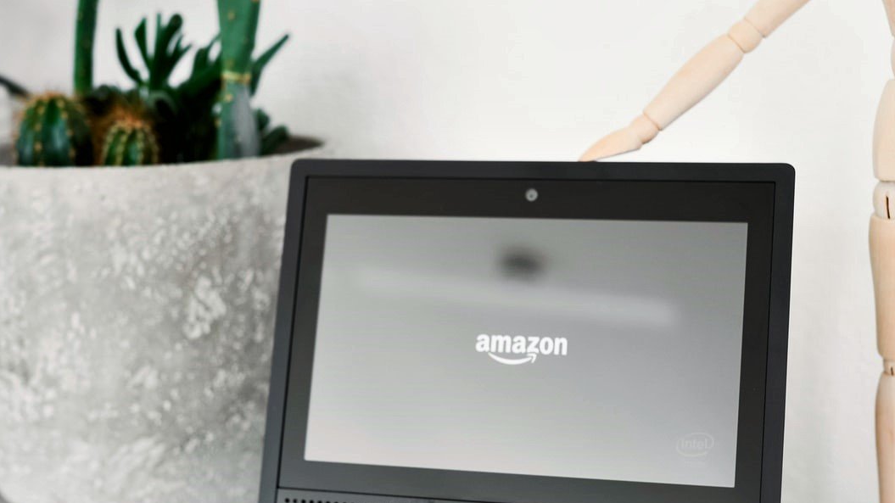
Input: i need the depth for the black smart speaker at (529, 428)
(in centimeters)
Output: 66.8 centimetres.
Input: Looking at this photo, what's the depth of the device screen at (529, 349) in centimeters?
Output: 67.5 centimetres.
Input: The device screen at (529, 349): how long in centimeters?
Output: 15.6 centimetres.
